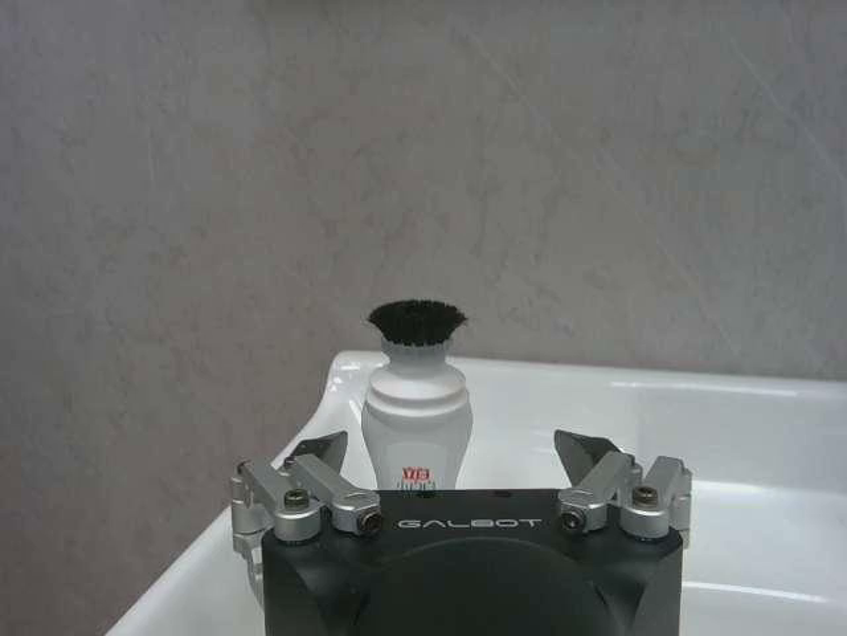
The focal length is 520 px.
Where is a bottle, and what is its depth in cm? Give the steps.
Position in the image: (416, 411)
Opposite edges: (367, 395), (467, 395)
Span in the image = 467 - 367 = 100 px
Actual span: about 3.7 cm
Depth = focal length * actual span / span in the image = 520 * 3.7 / 100 = 19.2 cm
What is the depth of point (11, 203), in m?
0.412
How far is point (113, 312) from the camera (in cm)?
42.7
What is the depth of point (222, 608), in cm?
20.3
